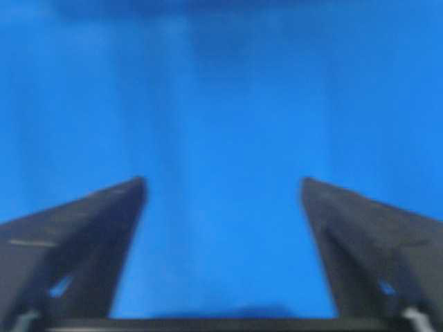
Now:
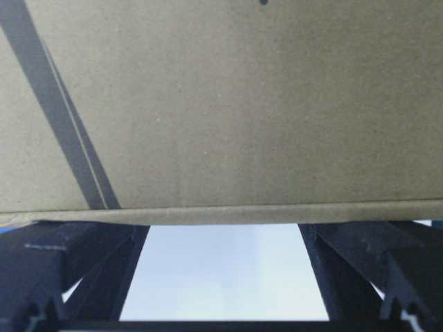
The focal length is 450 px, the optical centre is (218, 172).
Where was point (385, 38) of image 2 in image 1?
out of view
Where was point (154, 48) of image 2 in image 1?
out of view
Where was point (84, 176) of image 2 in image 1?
out of view
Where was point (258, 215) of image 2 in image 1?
out of view
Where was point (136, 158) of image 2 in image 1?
out of view
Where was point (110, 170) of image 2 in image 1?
out of view
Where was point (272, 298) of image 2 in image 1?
out of view
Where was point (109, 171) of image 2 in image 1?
out of view
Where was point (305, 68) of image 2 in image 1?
out of view
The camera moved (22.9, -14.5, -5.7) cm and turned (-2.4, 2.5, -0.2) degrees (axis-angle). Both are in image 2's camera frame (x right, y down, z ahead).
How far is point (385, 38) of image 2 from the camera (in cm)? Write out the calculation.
Same point in image 1: out of view, so can't triangulate
Estimated depth ~ 8.6 cm
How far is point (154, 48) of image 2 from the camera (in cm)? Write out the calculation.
Same point in image 1: out of view, so can't triangulate
Estimated depth ~ 8.9 cm
